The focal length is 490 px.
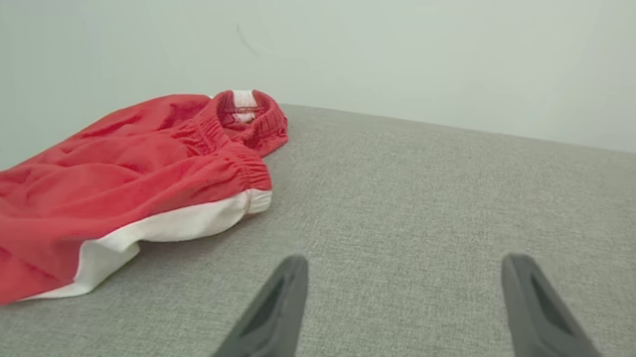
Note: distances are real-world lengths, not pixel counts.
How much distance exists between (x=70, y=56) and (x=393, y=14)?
45.5 centimetres

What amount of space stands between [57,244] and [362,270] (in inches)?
5.68

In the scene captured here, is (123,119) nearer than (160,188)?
No

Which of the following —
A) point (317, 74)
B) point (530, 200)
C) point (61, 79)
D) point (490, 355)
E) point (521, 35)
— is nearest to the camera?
point (490, 355)

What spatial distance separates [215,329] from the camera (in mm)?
229

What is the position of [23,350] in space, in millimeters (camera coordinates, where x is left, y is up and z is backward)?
(134, -79, -231)

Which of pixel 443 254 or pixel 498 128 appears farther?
pixel 498 128

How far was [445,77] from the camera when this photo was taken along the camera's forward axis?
1.999 feet

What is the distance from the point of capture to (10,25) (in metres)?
0.762

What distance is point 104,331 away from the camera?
23.5cm

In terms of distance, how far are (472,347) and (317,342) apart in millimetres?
72

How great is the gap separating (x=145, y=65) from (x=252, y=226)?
50.1 centimetres

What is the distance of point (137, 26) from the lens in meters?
0.706

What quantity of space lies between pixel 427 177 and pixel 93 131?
27.9cm

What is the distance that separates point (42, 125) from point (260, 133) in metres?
0.566

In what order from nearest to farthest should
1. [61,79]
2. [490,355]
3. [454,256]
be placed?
[490,355] → [454,256] → [61,79]

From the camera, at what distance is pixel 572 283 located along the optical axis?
0.238 metres

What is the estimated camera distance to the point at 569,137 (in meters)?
0.587

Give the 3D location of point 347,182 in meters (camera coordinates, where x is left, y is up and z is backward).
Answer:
(-0.021, -0.004, -0.342)

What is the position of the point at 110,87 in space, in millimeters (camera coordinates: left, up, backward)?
(285, 123, -756)

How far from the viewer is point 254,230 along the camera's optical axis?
11.62 inches

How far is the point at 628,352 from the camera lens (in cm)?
19.7

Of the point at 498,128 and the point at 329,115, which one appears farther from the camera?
the point at 498,128
